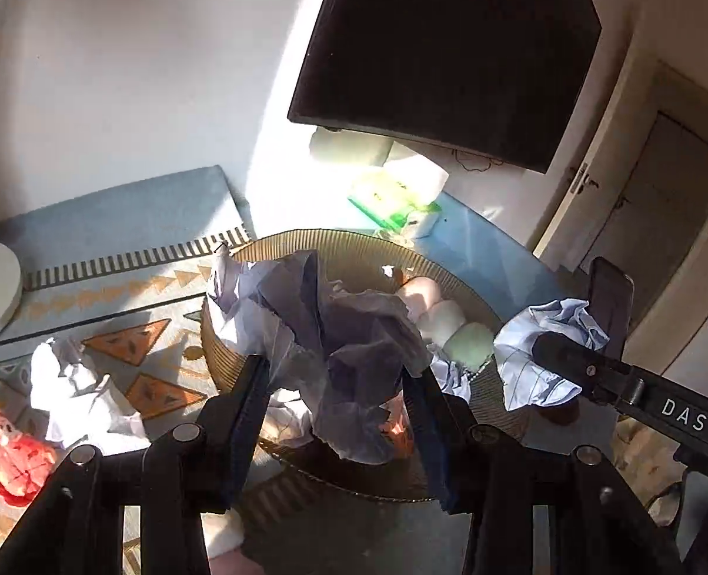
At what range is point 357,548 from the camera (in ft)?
0.648

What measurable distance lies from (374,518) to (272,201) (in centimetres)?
44.9

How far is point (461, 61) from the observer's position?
433 millimetres

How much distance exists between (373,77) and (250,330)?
363 mm

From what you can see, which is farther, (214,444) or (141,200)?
(141,200)

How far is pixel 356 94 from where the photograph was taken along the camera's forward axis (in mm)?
368

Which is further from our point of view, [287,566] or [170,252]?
[170,252]

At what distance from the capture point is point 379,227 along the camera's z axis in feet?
1.941

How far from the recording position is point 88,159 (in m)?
0.300

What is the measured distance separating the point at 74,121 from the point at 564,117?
114.4cm

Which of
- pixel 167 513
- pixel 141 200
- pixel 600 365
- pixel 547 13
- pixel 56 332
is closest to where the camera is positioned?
pixel 167 513

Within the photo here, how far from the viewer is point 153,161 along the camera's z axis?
36.1 cm

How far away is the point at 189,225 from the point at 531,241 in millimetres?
1911

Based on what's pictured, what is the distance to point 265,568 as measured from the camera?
0.550 feet

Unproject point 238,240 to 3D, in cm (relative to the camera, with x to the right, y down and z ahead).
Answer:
(-13.6, -5.5, 40.8)

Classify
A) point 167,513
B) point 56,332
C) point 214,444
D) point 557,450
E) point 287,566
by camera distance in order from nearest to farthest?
point 167,513
point 214,444
point 287,566
point 56,332
point 557,450

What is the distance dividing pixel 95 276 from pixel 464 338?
362mm

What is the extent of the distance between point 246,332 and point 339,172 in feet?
1.707

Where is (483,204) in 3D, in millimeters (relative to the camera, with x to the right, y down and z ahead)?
(413, -257, 1075)

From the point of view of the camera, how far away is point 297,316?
0.109 metres

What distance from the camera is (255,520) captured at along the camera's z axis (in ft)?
0.631

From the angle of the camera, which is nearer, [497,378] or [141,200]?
[497,378]

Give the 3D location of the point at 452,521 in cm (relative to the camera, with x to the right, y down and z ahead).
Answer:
(7.9, 18.2, 23.1)
